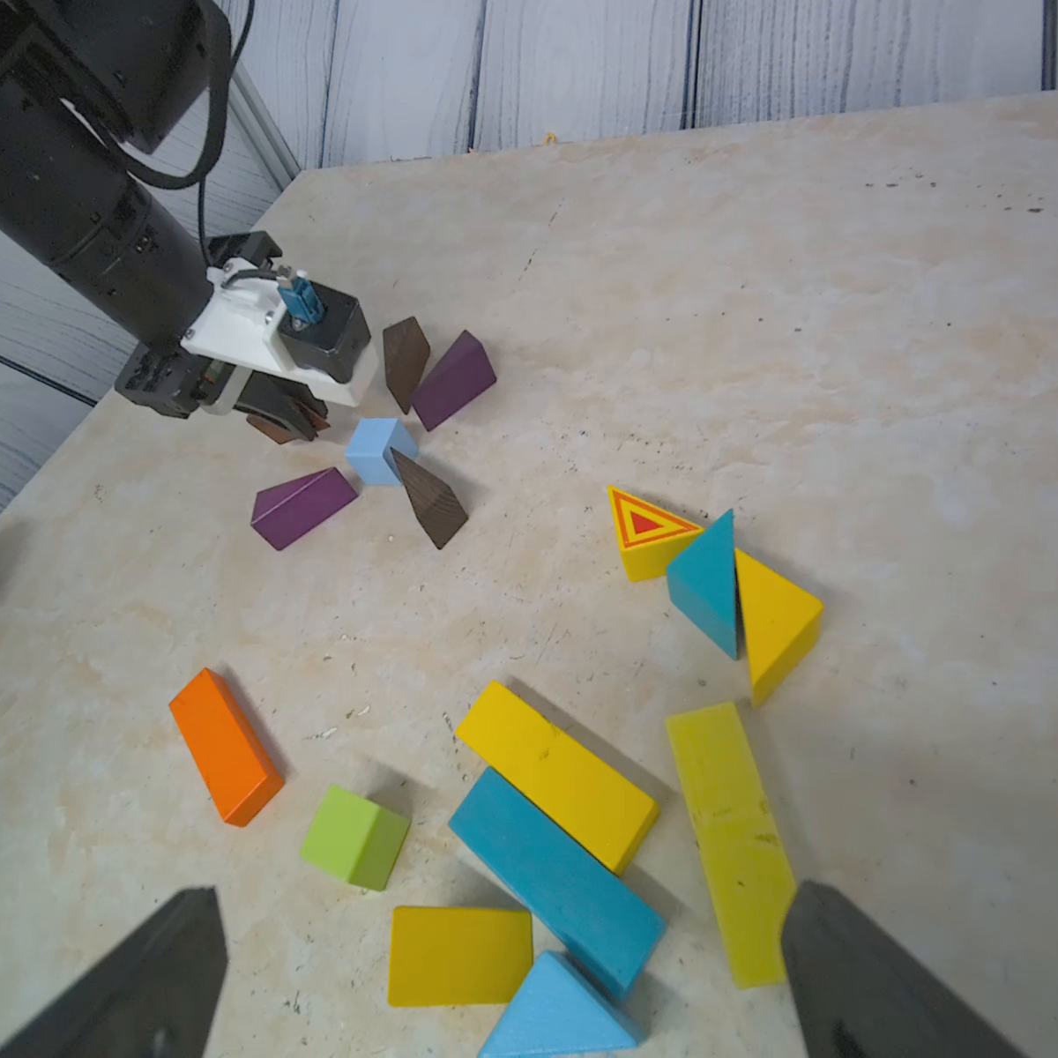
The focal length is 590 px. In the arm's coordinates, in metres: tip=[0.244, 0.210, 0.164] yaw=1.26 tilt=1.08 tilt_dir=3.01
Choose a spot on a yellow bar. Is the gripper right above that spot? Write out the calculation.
Yellow bar: pixel (752, 883)
Going straight down, the gripper lands at: (645, 949)
Error right in the picture ~ 0.038 m
Error up in the picture ~ 0.018 m
Picture right, in the arm's axes = (cos(yaw), sin(yaw)) = (cos(1.26), sin(1.26)) = (0.306, 0.952)
Picture up, in the arm's axes = (-sin(yaw), cos(yaw)) = (-0.952, 0.306)
Move = error right * picture right + error up * picture up = 0.038 * (0.306, 0.952) + 0.018 * (-0.952, 0.306) = (-0.006, 0.042) m
New position = tip + move = (0.244, 0.210) + (-0.006, 0.042) = (0.238, 0.252) m
Distance to move = sqrt((-0.006)**2 + 0.042**2) = 0.042 m
Lined up (within 0.02 m)? 0.042 >= 0.02, so no
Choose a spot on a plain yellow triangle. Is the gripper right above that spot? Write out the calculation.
Plain yellow triangle: pixel (781, 611)
Going straight down, the gripper lands at: (645, 949)
Error right in the picture ~ 0.068 m
Error up in the picture ~ 0.104 m
Picture right, in the arm's axes = (cos(yaw), sin(yaw)) = (cos(1.26), sin(1.26)) = (0.306, 0.952)
Picture up, in the arm's axes = (-sin(yaw), cos(yaw)) = (-0.952, 0.306)
Move = error right * picture right + error up * picture up = 0.068 * (0.306, 0.952) + 0.104 * (-0.952, 0.306) = (-0.078, 0.097) m
New position = tip + move = (0.244, 0.210) + (-0.078, 0.097) = (0.166, 0.307) m
Distance to move = sqrt((-0.078)**2 + 0.097**2) = 0.124 m
Lined up (within 0.02 m)? 0.124 >= 0.02, so no
